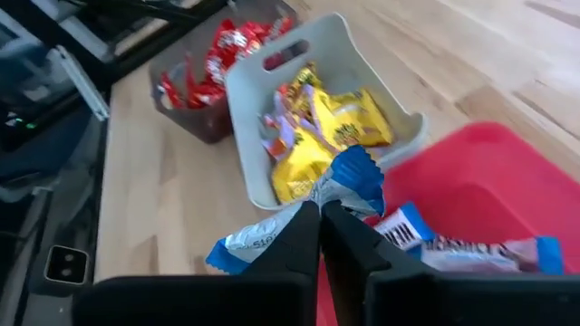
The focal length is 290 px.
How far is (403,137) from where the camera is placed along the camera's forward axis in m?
0.275

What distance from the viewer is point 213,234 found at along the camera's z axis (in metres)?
0.315

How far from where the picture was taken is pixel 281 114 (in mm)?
330

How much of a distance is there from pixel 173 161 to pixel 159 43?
1.083ft

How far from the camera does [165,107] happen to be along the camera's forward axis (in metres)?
0.354

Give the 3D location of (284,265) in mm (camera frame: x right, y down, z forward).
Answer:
(-2, 21, 61)

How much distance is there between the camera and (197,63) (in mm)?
409

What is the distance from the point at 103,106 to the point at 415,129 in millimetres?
587

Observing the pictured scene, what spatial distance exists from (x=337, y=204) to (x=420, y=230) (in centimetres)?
11.9

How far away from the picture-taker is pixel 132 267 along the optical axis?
1.100ft

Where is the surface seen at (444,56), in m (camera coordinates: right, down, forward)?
(0.164, -0.117, 0.320)

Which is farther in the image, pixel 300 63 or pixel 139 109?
pixel 139 109

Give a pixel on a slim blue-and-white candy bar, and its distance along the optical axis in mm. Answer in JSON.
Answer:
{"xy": [349, 177], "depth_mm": 111}

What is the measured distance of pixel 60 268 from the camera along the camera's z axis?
1.094 ft

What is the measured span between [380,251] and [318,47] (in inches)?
11.83

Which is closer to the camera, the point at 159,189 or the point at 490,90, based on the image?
the point at 490,90

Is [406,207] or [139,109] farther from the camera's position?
[139,109]

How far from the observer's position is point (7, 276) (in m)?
1.786
